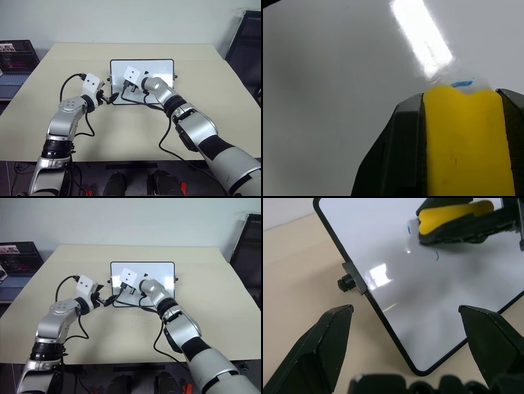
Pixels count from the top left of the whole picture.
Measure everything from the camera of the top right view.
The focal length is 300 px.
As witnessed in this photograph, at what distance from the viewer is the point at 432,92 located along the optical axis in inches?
3.82

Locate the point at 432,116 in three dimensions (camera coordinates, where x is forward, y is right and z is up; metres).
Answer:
(0.091, 0.012, -0.005)

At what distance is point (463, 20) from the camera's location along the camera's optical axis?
115mm

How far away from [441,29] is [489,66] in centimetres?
2.4

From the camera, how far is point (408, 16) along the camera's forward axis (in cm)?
11.7

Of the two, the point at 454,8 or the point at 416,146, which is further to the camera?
the point at 454,8

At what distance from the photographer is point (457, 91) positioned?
97mm

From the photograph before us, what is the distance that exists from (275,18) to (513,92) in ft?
0.309

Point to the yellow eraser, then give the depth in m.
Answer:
[466, 182], 0.079 m

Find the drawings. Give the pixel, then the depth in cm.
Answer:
[460,83], 11.3 cm

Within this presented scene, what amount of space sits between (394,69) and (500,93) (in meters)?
0.041

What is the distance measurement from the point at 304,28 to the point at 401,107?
56 mm

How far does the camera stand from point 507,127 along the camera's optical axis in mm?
86

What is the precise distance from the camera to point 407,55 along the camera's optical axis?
11.5 cm

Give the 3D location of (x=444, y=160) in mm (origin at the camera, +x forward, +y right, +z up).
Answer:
(83, 14, -17)

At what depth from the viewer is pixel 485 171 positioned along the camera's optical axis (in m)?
0.081

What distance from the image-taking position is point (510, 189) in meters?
0.078
